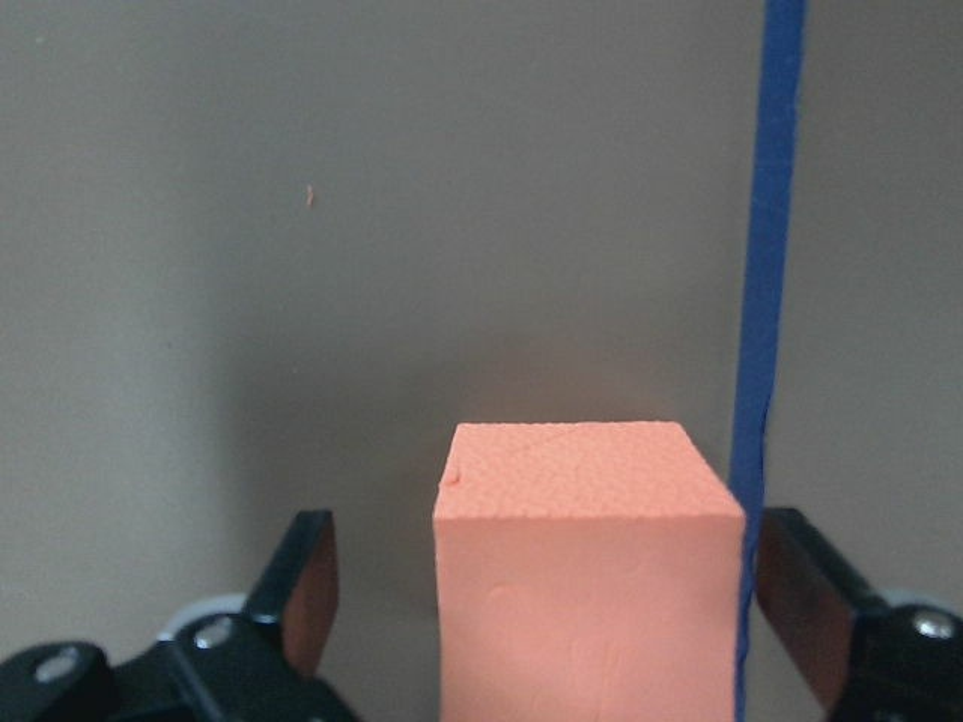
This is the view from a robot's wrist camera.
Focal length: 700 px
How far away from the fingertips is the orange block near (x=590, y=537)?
27 mm
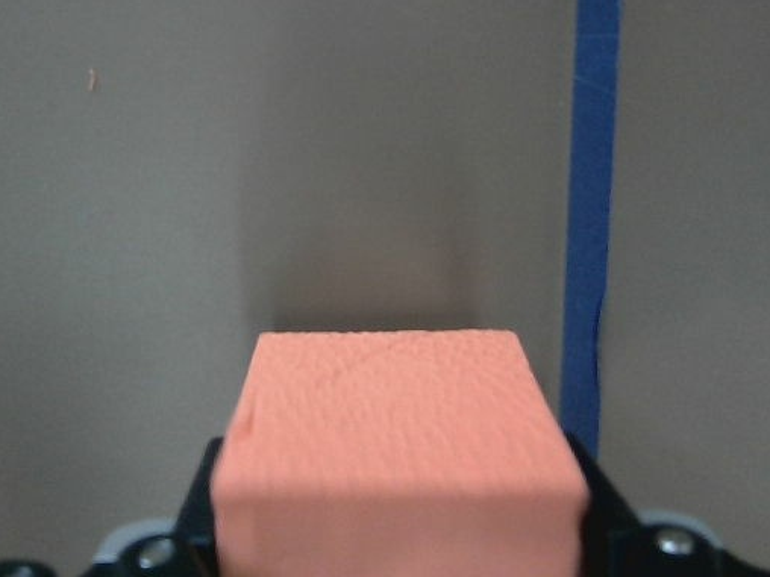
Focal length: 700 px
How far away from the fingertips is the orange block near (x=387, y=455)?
44 mm
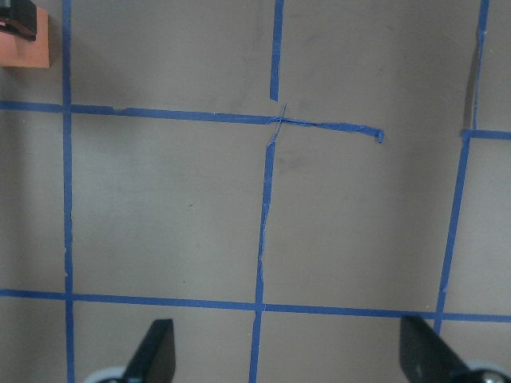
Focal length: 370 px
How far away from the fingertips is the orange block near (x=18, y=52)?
391 mm
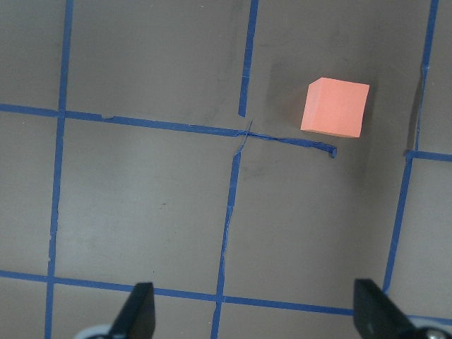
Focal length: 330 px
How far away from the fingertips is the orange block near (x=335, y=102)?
290 mm
